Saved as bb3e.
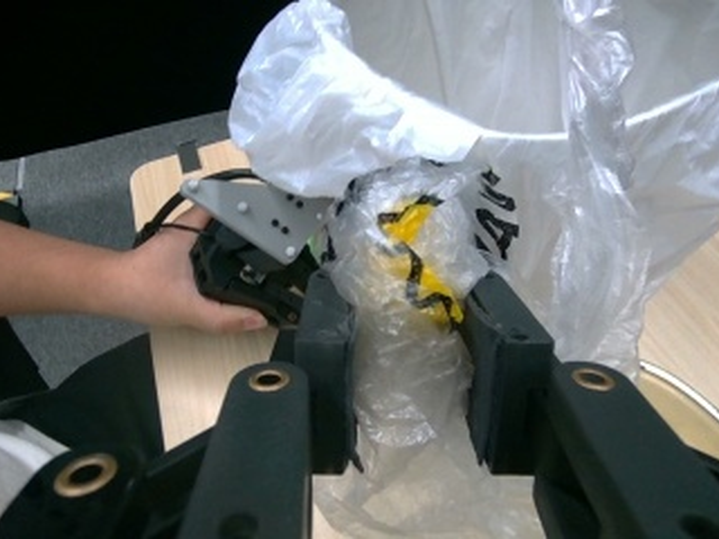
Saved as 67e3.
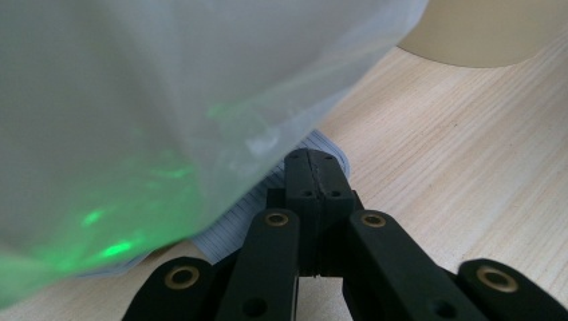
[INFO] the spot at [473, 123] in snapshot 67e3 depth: 16 cm.
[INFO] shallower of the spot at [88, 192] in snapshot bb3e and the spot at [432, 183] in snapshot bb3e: The spot at [432, 183] in snapshot bb3e.
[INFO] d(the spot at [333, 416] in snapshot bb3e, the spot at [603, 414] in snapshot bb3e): 4 cm.
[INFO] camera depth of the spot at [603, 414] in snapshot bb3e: 7 cm.
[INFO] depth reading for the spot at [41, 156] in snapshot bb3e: 151 cm.
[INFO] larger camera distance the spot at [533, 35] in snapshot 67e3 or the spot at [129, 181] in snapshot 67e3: The spot at [533, 35] in snapshot 67e3.
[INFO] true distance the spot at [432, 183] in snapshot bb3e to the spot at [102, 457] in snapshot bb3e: 7 cm.
